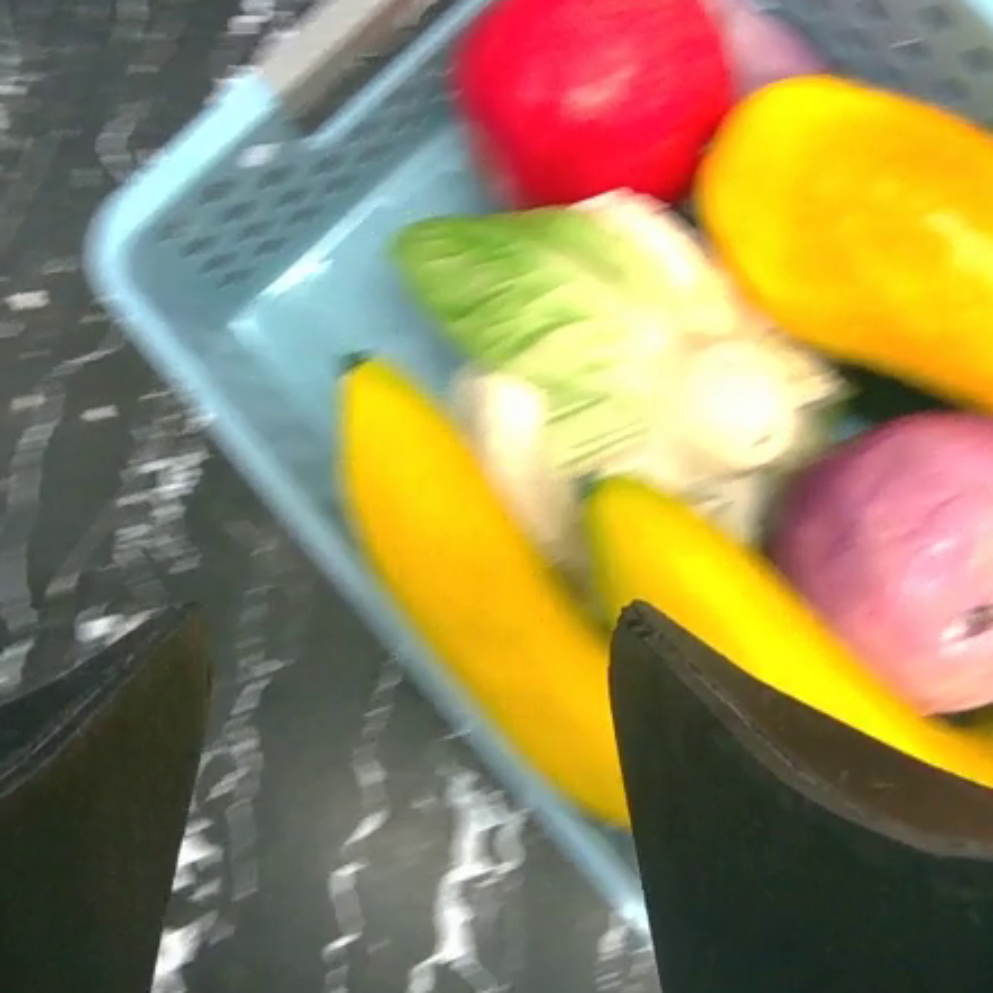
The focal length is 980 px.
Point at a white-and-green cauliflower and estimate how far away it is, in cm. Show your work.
Location: (631, 377)
Endpoints: (443, 219), (756, 527)
Size in the image = sqrt((756 - 443)^2 + (527 - 219)^2) = 439 px
Real size ≈ 11.4 cm
Depth = focal length * real size / size in the image = 980 * 11.4 / 439 = 25.4 cm
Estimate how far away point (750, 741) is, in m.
0.090
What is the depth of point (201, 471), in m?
0.335
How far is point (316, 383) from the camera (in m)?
0.326
